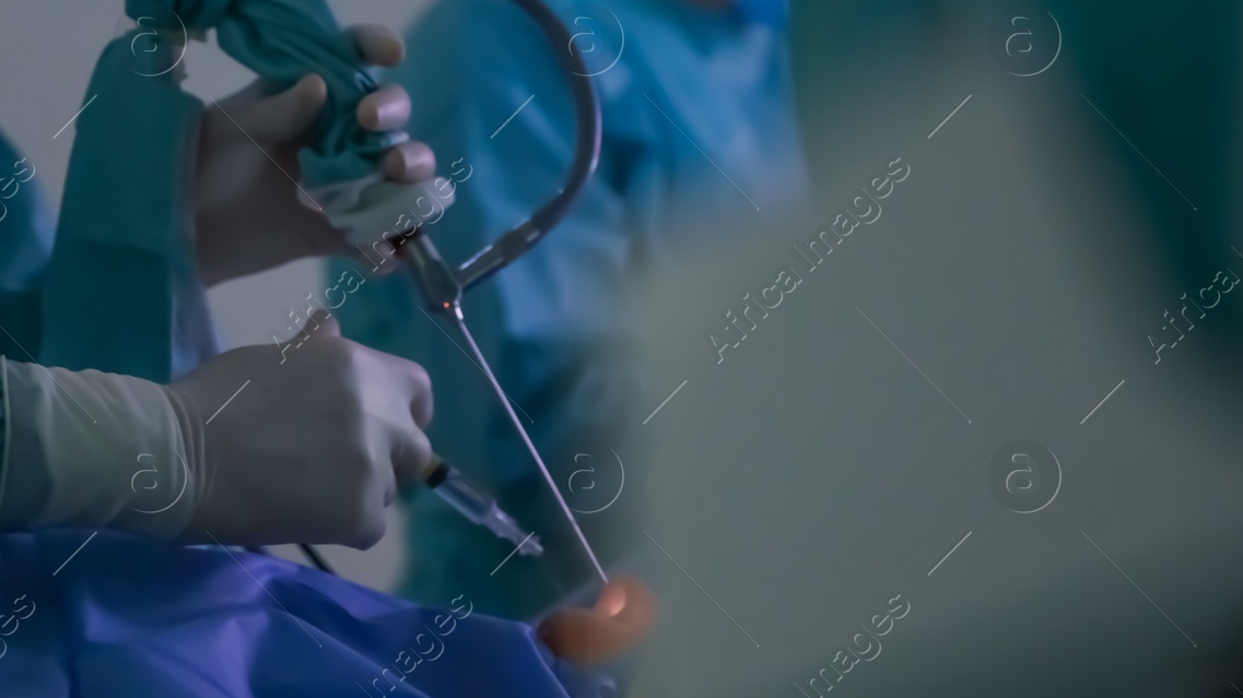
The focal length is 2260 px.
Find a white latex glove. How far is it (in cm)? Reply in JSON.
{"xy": [219, 445], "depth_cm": 89.4}
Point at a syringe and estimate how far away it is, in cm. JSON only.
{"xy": [478, 506], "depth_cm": 98.4}
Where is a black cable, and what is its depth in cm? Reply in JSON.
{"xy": [561, 54], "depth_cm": 107.9}
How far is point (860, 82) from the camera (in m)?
0.694
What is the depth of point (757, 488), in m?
0.692
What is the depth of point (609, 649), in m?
0.894
